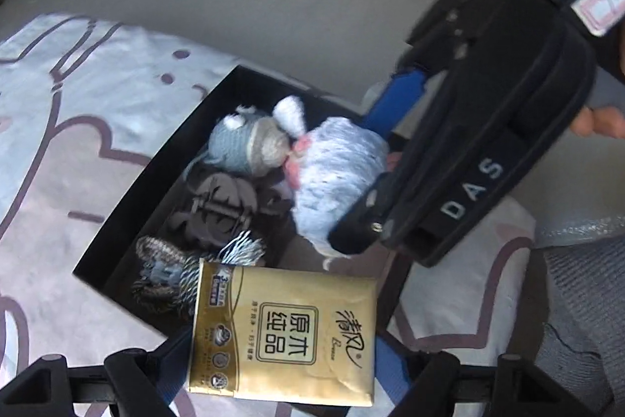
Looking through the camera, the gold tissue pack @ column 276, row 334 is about 0.132 m away.
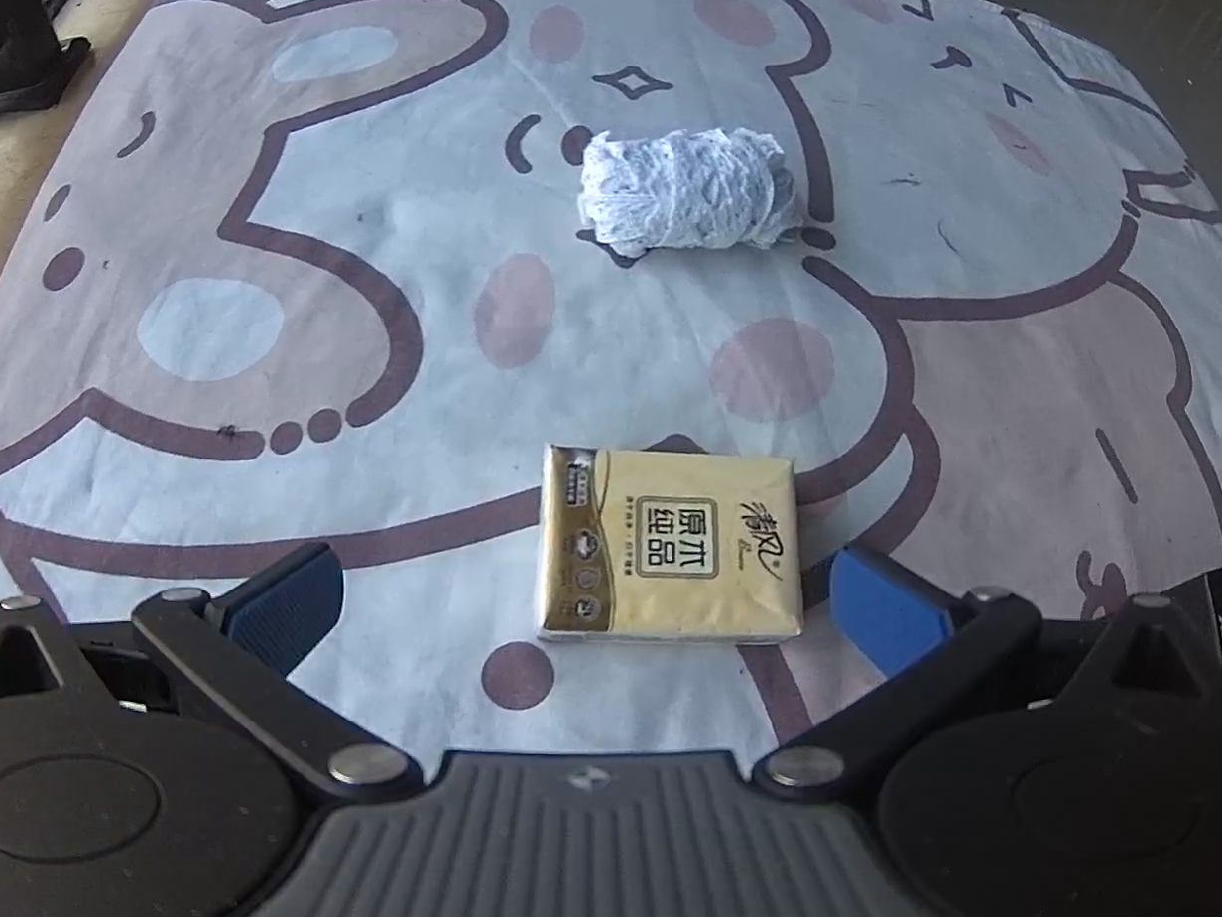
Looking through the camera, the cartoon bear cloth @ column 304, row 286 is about 0.267 m away.
